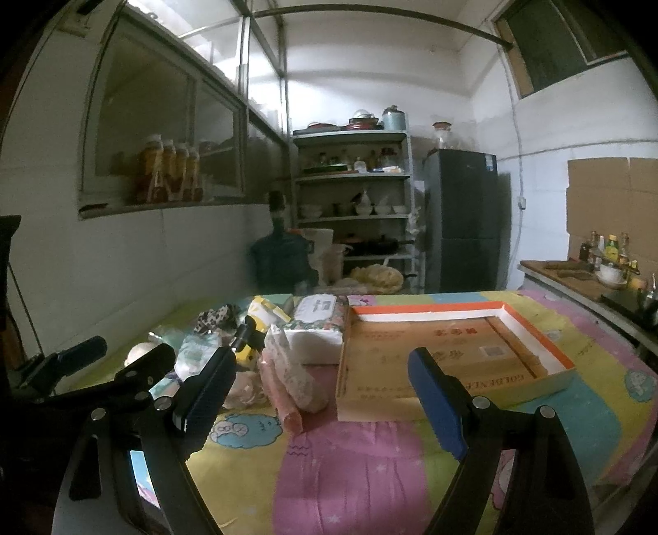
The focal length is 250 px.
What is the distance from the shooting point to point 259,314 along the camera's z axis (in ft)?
1.009

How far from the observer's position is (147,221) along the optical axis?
475 millimetres

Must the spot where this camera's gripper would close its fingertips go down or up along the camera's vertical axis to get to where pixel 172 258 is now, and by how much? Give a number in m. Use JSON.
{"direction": "up", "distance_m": 0.097}

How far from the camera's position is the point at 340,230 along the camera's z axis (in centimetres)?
227.5

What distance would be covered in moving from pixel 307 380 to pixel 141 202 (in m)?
0.563

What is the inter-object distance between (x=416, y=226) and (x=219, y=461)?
207.9 cm

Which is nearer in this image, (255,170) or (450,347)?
(450,347)

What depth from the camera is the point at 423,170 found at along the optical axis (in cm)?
207.5

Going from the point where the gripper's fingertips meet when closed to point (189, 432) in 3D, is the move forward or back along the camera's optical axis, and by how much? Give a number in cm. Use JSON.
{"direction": "back", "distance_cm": 6.7}

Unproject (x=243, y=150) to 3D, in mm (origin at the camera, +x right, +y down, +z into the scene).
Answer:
(-440, -725, 1217)

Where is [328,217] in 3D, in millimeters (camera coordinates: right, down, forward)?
(46, -562, 2172)

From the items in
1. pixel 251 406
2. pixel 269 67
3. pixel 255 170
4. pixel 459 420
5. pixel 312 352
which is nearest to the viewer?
pixel 459 420

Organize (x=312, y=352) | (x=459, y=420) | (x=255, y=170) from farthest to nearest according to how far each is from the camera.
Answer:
(x=255, y=170)
(x=312, y=352)
(x=459, y=420)

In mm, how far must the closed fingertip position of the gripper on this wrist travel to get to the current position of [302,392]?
102

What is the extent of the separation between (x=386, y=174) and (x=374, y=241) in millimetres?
590

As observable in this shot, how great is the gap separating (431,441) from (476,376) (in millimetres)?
119

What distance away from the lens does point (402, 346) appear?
0.349 metres

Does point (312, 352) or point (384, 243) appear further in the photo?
point (384, 243)

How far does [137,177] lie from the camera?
0.463m

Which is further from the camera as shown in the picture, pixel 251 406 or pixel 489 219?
pixel 489 219

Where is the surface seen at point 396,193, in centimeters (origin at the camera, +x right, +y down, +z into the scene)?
(67.3, -81.2, 217.0)

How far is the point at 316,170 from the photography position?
1.982m

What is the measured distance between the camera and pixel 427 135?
206.5 centimetres

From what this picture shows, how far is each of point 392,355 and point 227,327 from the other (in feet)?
0.752

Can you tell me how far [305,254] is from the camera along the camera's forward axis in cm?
117.5

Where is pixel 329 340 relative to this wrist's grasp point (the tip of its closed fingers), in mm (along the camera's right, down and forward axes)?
(7, 37, 182)

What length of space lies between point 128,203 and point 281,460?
0.628m
